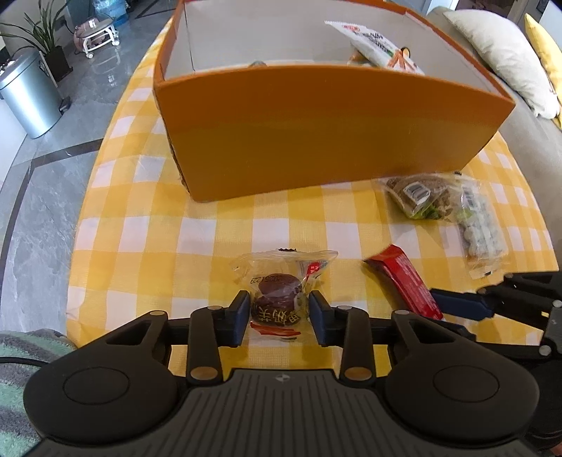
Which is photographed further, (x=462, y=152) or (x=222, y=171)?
(x=462, y=152)

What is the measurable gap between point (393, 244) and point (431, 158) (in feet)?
0.306

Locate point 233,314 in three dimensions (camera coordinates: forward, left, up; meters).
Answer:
(0.106, 0.021, -0.033)

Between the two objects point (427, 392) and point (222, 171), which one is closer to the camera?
point (427, 392)

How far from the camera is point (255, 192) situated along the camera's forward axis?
0.672ft

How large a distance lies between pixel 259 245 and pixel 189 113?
0.105 metres

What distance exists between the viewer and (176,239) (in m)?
0.189

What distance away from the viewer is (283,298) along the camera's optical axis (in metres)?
0.136

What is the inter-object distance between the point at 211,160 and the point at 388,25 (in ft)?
1.031

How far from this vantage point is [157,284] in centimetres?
17.5

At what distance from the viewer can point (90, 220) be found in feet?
0.625

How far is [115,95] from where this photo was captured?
2.749 feet

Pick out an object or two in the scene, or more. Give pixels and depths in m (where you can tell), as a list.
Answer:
- brown date snack [278, 295]: 0.136 m
- metal bin [28, 95]
- orange box [316, 141]: 0.164 m
- white snack packet [376, 47]: 0.200 m

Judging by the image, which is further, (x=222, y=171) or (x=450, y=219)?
(x=450, y=219)

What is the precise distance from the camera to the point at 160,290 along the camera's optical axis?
174mm

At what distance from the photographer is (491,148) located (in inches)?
10.80

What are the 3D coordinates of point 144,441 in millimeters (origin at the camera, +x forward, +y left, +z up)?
(35, 28, -41)

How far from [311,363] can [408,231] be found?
13.1 centimetres
